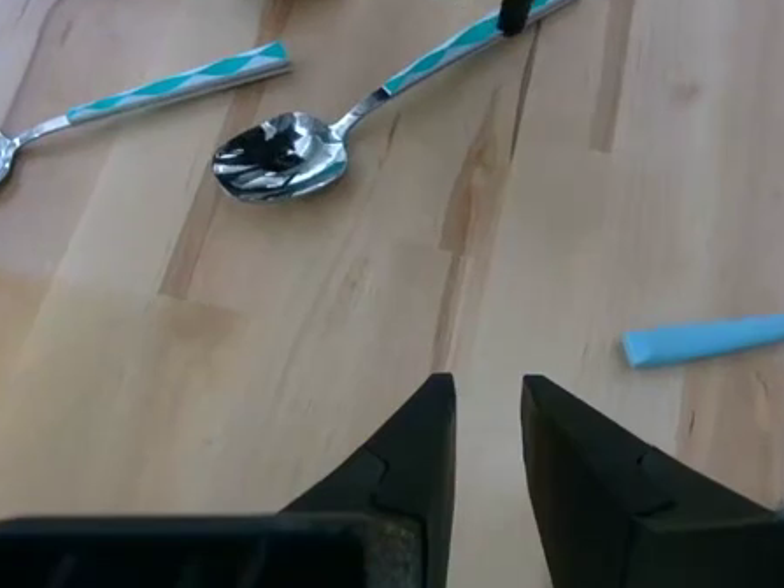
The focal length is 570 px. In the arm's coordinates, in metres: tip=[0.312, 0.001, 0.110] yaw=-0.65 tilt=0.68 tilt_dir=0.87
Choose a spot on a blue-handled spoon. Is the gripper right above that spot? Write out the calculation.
Blue-handled spoon: at (279, 162)
Going straight down, the gripper lands at: (453, 446)
Error right in the image ≈ -0.071 m
Error up in the image ≈ 0.110 m
Image right, in the arm's axes = (cos(yaw), sin(yaw)) = (cos(-0.65), sin(-0.65)) = (0.796, -0.605)
Image up, in the arm's axes = (-sin(yaw), cos(yaw)) = (0.605, 0.796)
Move = error right × image right + error up × image up = -0.071 × (0.796, -0.605) + 0.110 × (0.605, 0.796) = (0.010, 0.131) m
New position = tip + move = (0.312, 0.001) + (0.010, 0.131) = (0.322, 0.132) m
Distance to move = √(0.010² + 0.131²) = 0.131 m
Lined up (within 0.02 m)? 0.131 ≥ 0.02, so no
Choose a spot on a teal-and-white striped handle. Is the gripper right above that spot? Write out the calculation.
Teal-and-white striped handle: at (251, 65)
Going straight down, the gripper lands at: (453, 446)
Error right in the image ≈ -0.090 m
Error up in the image ≈ 0.164 m
Image right, in the arm's axes = (cos(yaw), sin(yaw)) = (cos(-0.65), sin(-0.65)) = (0.796, -0.605)
Image up, in the arm's axes = (-sin(yaw), cos(yaw)) = (0.605, 0.796)
Move = error right × image right + error up × image up = -0.090 × (0.796, -0.605) + 0.164 × (0.605, 0.796) = (0.028, 0.185) m
New position = tip + move = (0.312, 0.001) + (0.028, 0.185) = (0.340, 0.186) m
Distance to move = √(0.028² + 0.185²) = 0.187 m
Lined up (within 0.02 m)? 0.187 ≥ 0.02, so no
